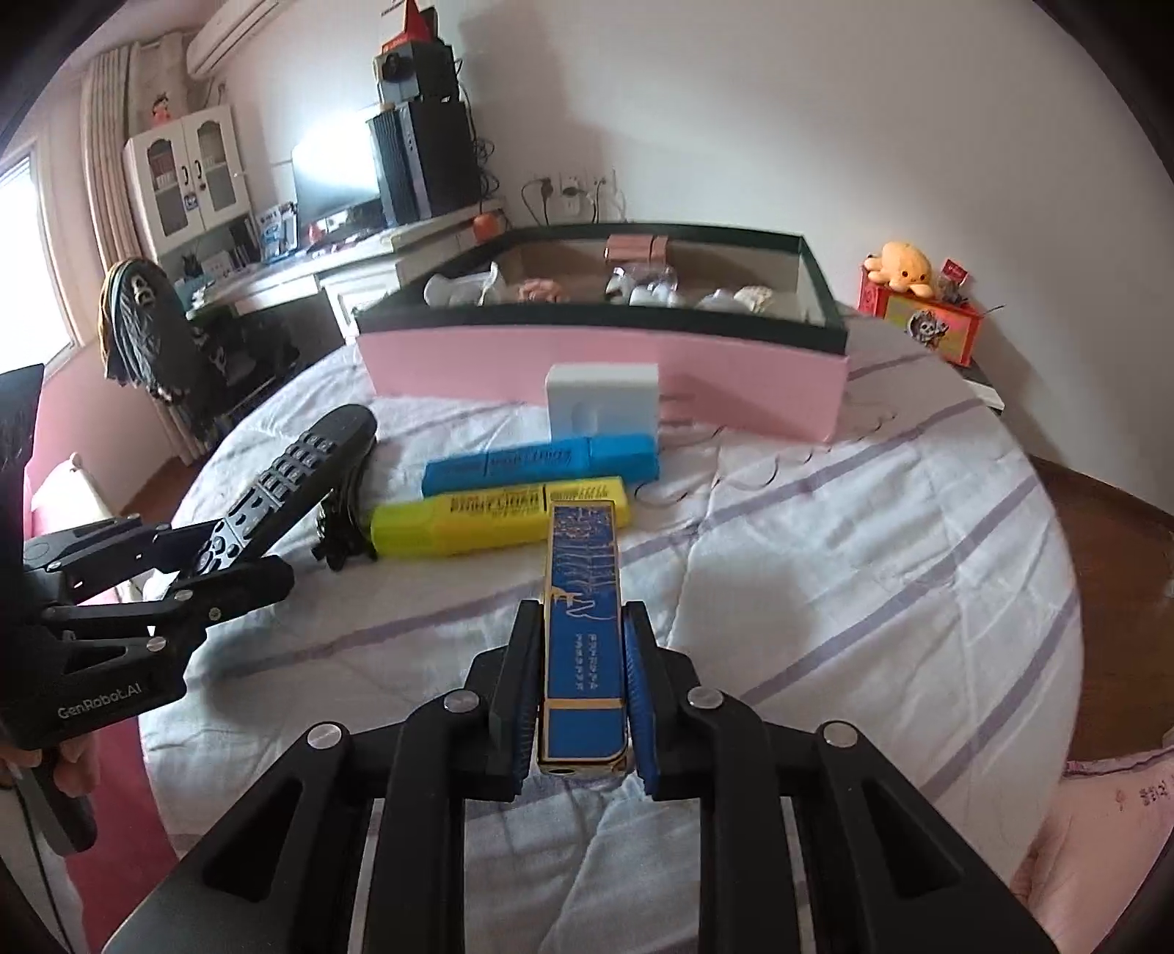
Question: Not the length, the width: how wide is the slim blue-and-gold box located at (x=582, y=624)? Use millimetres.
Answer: 17mm.

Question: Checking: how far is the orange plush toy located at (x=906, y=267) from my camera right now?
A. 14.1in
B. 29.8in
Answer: B.

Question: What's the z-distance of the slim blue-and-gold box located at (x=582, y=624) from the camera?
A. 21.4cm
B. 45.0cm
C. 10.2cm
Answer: C.

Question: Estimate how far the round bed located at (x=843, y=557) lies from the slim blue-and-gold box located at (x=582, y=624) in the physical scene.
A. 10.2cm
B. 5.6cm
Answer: A.

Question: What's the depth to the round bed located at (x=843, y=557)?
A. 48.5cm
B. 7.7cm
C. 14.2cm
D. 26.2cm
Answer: C.

